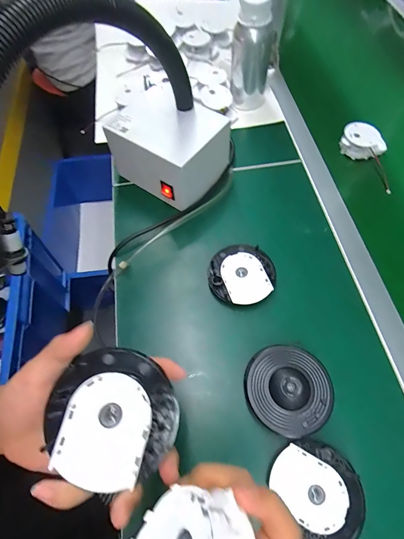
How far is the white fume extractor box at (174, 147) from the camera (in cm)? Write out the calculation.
Endpoints: (113, 114), (220, 177)
Actual size ≈ 20.1 cm
Size in pixels = √((220 - 113)² + (177 - 114)²) = 124 px
Focal length ≈ 310 px
Depth = focal length · actual size / size in pixels = 310 · 20.1 / 124 = 50.2 cm
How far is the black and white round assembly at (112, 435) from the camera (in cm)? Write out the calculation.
Endpoints: (107, 347), (107, 503)
Actual size ≈ 11.5 cm
Size in pixels = 503 - 347 = 156 px
Depth = focal length · actual size / size in pixels = 310 · 11.5 / 156 = 22.9 cm
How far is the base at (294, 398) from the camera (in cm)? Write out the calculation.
Endpoints: (289, 345), (289, 439)
Actual size ≈ 10.8 cm
Size in pixels = 439 - 345 = 94 px
Depth = focal length · actual size / size in pixels = 310 · 10.8 / 94 = 35.6 cm
